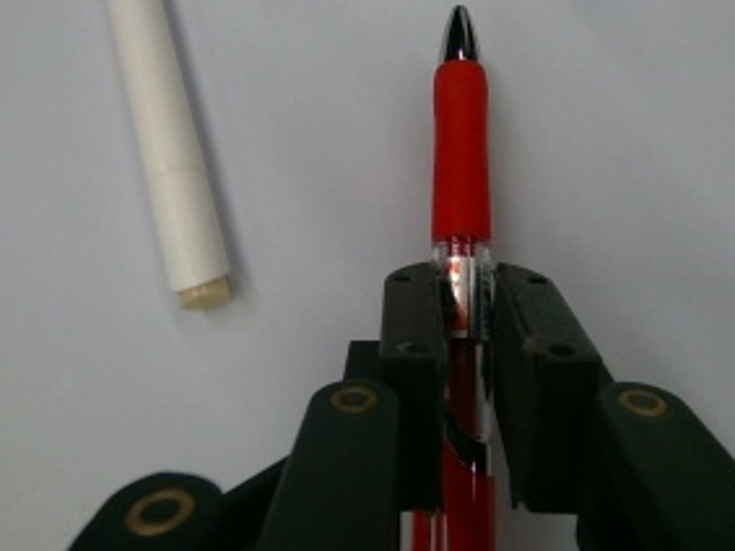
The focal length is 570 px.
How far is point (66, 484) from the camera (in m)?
0.114
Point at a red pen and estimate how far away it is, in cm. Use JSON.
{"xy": [455, 534], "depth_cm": 8.4}
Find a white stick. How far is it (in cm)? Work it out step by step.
Location: (188, 222)
Edges: (138, 135), (194, 123)
Size in pixels = √((194 − 138)² + (135 − 123)²) = 57 px
Actual size ≈ 1.2 cm
Distance = focal length × actual size / size in pixels = 570 × 1.2 / 57 = 12.0 cm
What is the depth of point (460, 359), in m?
0.092
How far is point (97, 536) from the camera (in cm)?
5.2
